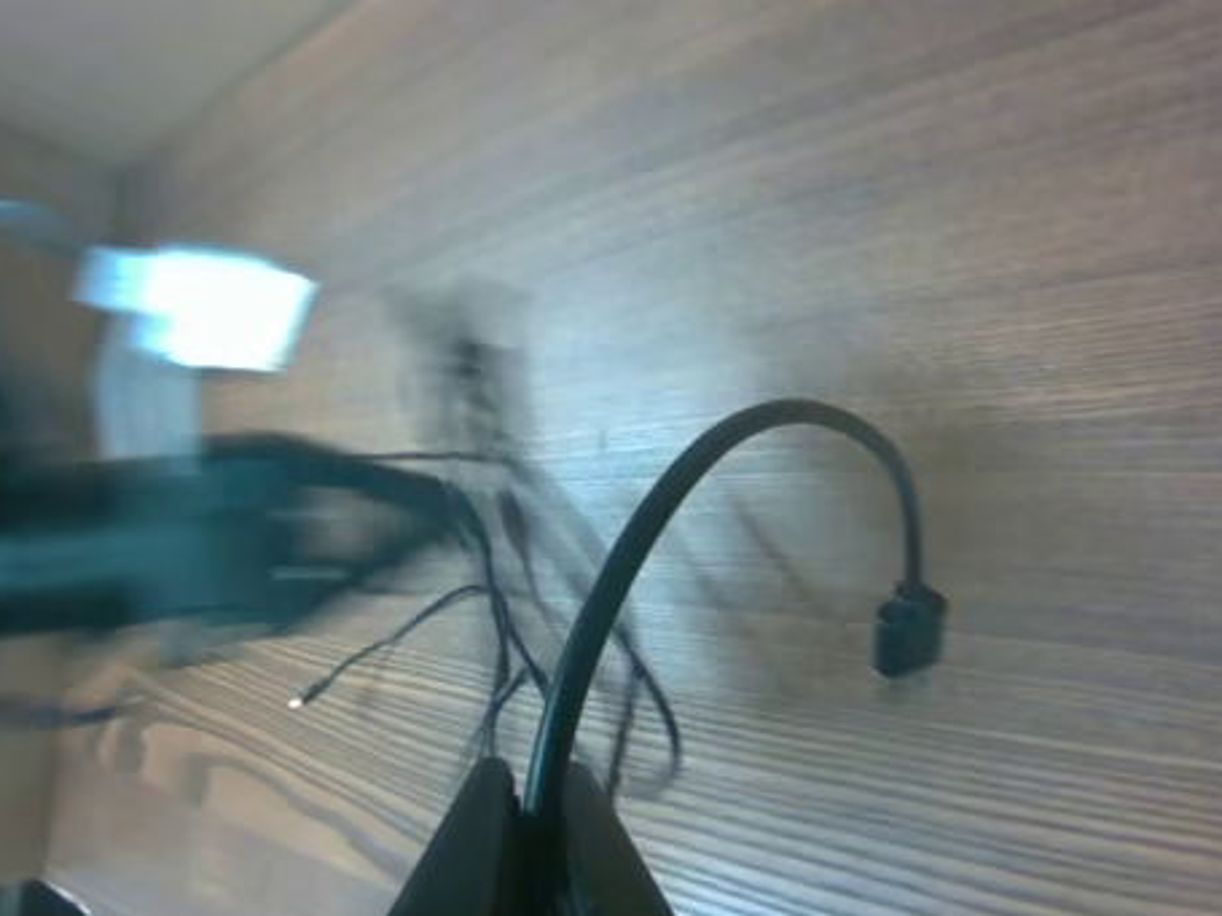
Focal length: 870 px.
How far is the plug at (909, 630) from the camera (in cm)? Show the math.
True size: about 3.0 cm
Edges: (909, 597), (909, 672)
Size in pixels = 672 - 597 = 75 px
Distance = focal length * true size / size in pixels = 870 * 3.0 / 75 = 34.8 cm
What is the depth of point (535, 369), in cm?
50.9
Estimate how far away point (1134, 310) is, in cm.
31.1
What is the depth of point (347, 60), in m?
0.689
